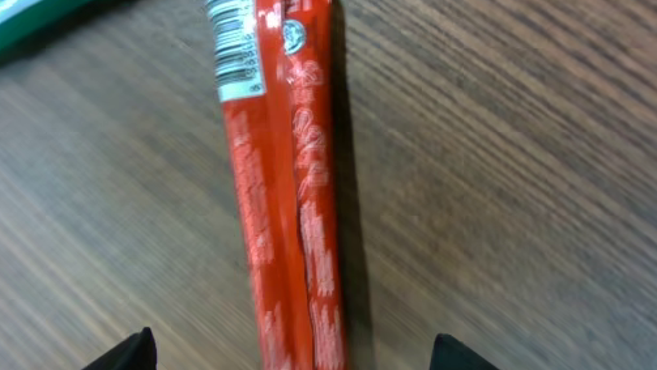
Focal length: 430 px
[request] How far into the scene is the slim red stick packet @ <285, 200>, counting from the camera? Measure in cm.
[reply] Looks like 10.8 cm.
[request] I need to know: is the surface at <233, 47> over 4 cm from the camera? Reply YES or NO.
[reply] YES
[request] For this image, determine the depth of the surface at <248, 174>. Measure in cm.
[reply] 10.8 cm or so.
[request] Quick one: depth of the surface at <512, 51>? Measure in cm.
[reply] Somewhere near 10.0 cm.
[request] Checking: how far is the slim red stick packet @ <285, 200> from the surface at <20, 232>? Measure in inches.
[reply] Somewhere around 4.5 in.
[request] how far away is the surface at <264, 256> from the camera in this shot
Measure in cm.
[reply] It's 10.9 cm away.
